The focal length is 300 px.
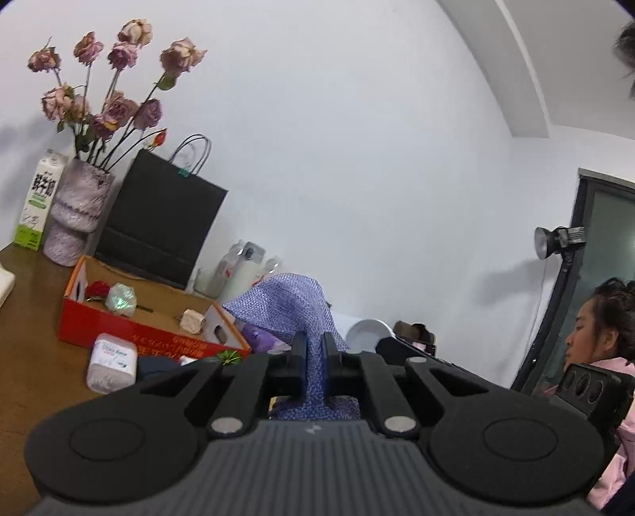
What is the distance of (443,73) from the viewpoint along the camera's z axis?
3.741 ft

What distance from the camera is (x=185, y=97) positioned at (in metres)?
0.635

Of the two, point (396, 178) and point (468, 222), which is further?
point (468, 222)

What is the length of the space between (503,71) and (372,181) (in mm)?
1327

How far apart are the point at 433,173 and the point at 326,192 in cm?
61.8

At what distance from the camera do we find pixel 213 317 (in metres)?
0.622

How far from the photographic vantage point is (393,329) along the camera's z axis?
1402 mm

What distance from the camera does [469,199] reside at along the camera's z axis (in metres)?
1.502

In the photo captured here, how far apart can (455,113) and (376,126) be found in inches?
24.17

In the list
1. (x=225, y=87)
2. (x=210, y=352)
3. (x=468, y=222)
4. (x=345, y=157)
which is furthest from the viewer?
(x=468, y=222)

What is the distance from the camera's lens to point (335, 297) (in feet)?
3.686

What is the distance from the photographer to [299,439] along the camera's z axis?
0.055 meters

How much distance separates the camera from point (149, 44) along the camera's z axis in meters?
0.522

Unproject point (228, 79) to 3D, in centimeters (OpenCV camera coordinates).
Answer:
(-23.8, -51.6, 67.9)

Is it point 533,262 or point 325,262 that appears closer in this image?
point 325,262

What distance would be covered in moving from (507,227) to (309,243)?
140.4 centimetres

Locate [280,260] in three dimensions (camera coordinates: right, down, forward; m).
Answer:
(-0.105, -0.015, 0.910)

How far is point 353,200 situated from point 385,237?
0.243 meters

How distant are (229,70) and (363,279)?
2.955ft

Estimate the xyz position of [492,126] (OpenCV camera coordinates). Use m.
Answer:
(1.147, -0.892, 1.503)

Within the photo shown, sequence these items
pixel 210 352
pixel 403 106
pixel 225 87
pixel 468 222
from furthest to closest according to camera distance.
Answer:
pixel 468 222
pixel 403 106
pixel 225 87
pixel 210 352

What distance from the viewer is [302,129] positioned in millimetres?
851

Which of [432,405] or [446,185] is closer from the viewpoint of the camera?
[432,405]
